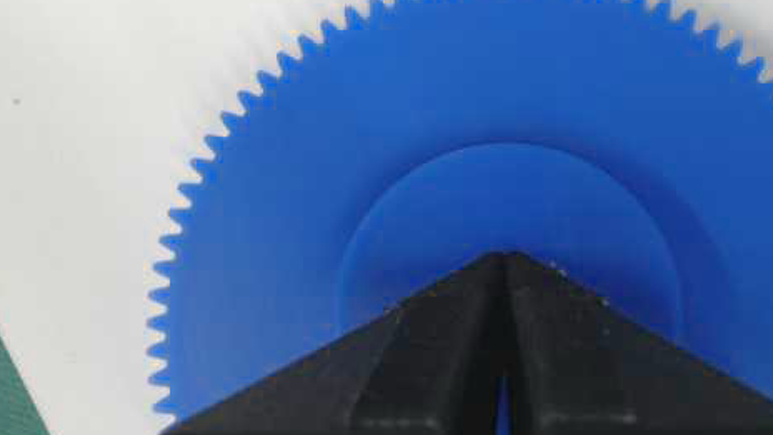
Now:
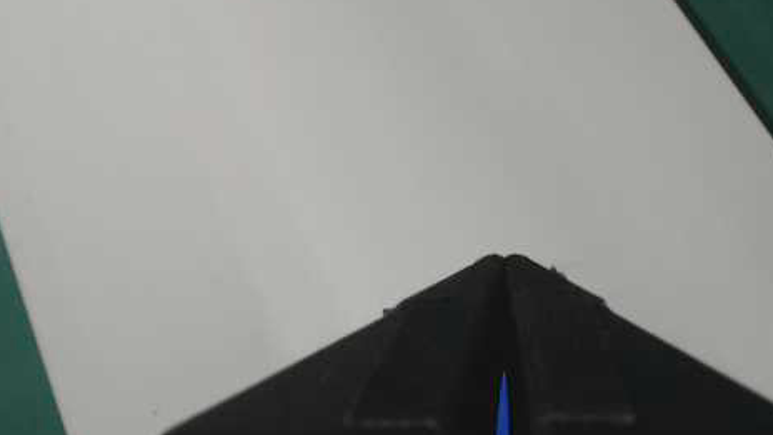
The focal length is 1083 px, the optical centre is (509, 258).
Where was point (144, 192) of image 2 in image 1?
out of view
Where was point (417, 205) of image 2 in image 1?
out of view
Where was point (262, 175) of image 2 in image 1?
out of view
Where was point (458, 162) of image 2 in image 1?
out of view
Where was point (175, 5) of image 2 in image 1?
out of view
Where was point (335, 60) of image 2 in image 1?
out of view
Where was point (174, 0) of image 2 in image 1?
out of view
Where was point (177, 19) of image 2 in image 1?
out of view
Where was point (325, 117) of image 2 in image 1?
out of view
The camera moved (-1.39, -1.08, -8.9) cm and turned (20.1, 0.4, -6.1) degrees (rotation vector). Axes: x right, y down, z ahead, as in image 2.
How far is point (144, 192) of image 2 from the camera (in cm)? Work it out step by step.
In image 1: out of view, so can't triangulate
Depth ≈ 34.4 cm
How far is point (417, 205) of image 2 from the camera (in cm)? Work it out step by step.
In image 1: out of view, so can't triangulate
Depth ≈ 33.6 cm
